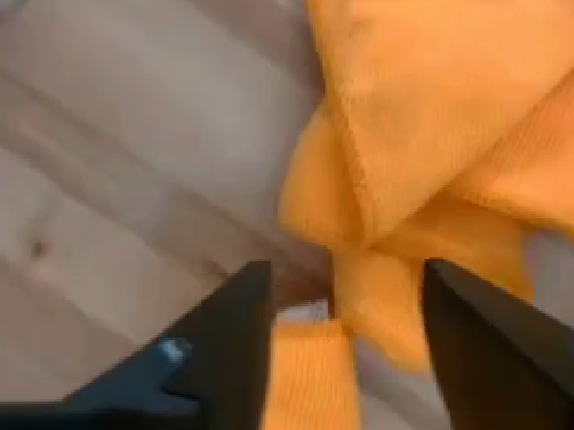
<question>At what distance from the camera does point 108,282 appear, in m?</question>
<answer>0.21m</answer>
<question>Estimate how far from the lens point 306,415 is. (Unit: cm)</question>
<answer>19cm</answer>
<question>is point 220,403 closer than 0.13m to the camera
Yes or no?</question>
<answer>yes</answer>
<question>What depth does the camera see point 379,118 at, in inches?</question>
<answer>7in</answer>
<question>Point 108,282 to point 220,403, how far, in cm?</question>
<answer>16cm</answer>
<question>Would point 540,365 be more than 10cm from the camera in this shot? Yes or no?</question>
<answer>no</answer>
